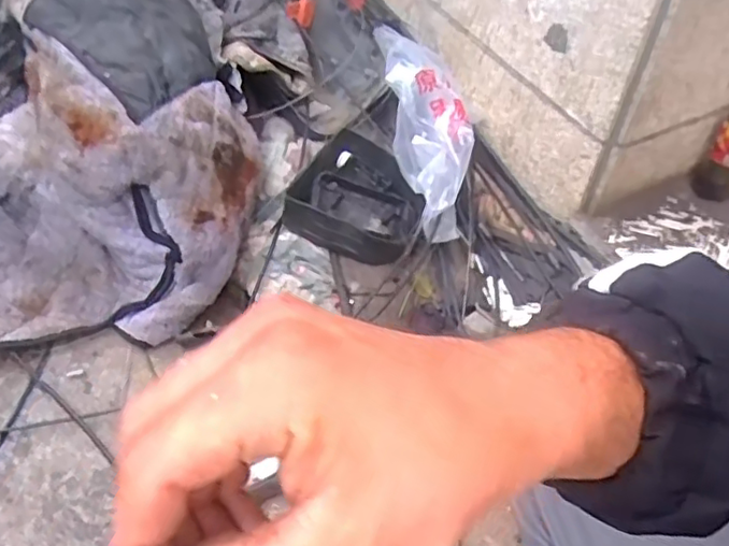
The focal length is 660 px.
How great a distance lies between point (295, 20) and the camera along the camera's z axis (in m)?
1.25

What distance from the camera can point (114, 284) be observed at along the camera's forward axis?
1.01 meters

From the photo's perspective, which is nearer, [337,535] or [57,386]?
[337,535]

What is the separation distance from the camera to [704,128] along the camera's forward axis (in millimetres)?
1057

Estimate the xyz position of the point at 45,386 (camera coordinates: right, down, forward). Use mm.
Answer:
(-452, 161, 938)

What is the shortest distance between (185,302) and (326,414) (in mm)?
833

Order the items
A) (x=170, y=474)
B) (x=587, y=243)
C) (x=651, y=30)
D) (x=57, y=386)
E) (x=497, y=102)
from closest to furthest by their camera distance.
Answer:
(x=170, y=474) < (x=651, y=30) < (x=57, y=386) < (x=587, y=243) < (x=497, y=102)

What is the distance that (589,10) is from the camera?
0.92 m

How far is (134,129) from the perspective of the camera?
36.25 inches

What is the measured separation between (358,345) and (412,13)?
1.24 meters

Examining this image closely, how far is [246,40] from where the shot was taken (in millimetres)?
1153

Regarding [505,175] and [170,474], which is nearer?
[170,474]

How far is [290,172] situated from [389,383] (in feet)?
3.14

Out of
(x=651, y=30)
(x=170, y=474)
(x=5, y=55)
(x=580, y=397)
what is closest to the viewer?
(x=170, y=474)

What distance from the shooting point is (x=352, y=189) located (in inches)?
42.62

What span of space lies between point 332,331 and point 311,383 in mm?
20

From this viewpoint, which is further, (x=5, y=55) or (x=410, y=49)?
(x=5, y=55)

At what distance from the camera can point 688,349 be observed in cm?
24.8

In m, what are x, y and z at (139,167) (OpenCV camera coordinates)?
(-0.316, -0.148, 0.928)

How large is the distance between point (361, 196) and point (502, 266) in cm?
25.4

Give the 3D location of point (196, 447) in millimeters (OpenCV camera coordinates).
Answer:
(-45, 46, 175)

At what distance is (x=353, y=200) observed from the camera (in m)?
1.09

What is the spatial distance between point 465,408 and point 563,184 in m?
0.95
